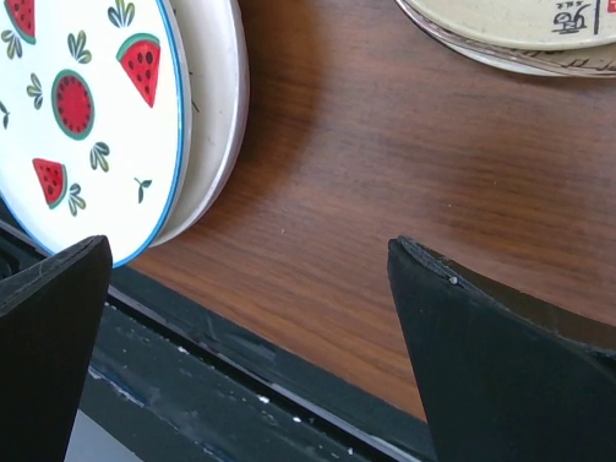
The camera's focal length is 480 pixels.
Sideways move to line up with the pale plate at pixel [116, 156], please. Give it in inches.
Left: 2.9 in.
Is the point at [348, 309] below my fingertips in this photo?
Yes.
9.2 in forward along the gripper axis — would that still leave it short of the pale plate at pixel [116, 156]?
No.
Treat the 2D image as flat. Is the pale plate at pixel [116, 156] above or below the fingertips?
Above.
